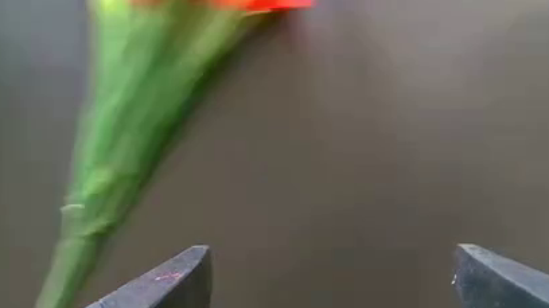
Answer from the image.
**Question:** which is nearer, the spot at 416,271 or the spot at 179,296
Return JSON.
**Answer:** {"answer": "spot at 179,296"}

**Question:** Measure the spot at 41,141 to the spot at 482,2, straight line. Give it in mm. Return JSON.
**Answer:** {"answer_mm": 207}

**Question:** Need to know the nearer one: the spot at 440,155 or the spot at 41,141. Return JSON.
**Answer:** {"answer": "spot at 440,155"}

